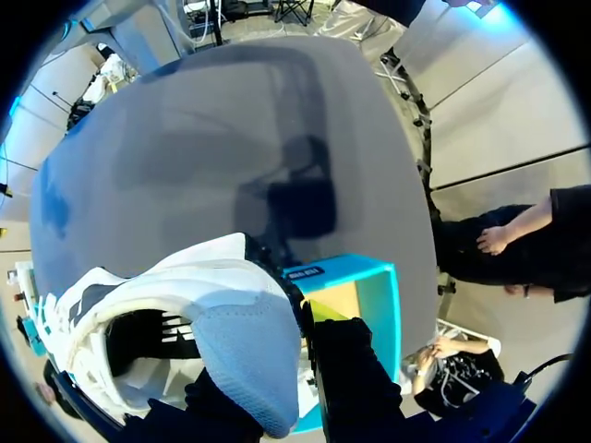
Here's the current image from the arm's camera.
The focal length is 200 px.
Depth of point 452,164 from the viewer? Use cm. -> The depth is 91.4 centimeters.
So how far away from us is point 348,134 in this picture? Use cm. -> Point 348,134 sits about 38.5 centimeters away.
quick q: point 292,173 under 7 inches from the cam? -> Nope
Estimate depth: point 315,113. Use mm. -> 379 millimeters or so.
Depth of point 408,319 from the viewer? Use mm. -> Depth: 381 millimeters.
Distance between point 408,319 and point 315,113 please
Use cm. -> About 53.4 centimeters, straight-line.
